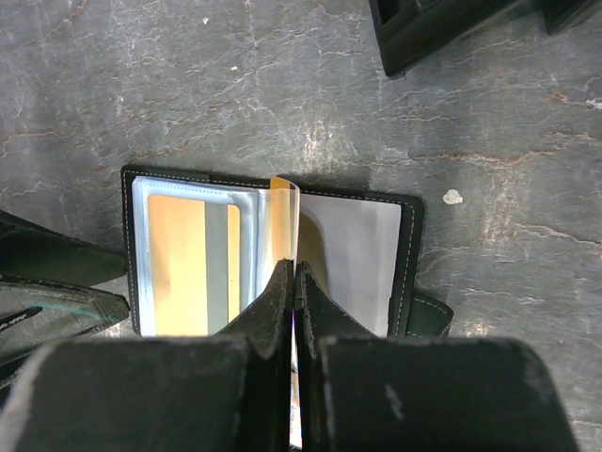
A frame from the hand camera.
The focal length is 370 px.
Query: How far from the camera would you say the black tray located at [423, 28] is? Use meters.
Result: 0.098 meters
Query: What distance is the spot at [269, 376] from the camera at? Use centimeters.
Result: 4.4 centimeters
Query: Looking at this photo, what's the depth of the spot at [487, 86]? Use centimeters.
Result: 13.6 centimeters
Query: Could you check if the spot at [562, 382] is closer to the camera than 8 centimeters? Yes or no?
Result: No
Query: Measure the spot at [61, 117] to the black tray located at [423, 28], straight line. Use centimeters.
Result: 20.9 centimeters
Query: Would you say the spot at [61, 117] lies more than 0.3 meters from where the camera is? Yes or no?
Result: No
